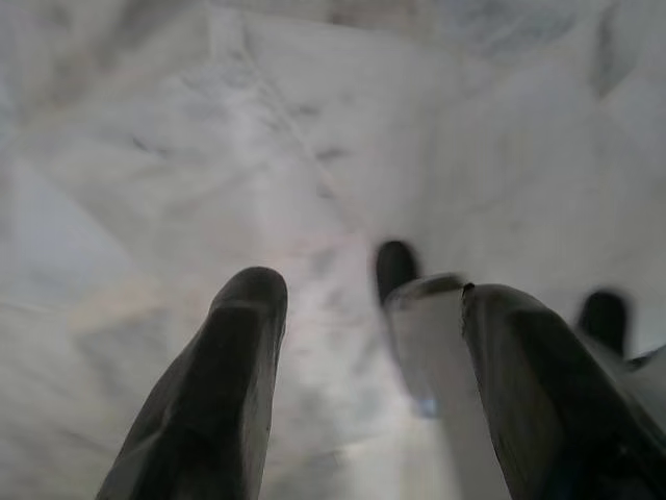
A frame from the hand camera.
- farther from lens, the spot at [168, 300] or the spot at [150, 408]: the spot at [168, 300]
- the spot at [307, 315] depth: 64.6cm
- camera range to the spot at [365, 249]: 63.3cm
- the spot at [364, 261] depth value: 63.4cm
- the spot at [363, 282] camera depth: 64.6cm
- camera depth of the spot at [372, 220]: 63.3cm
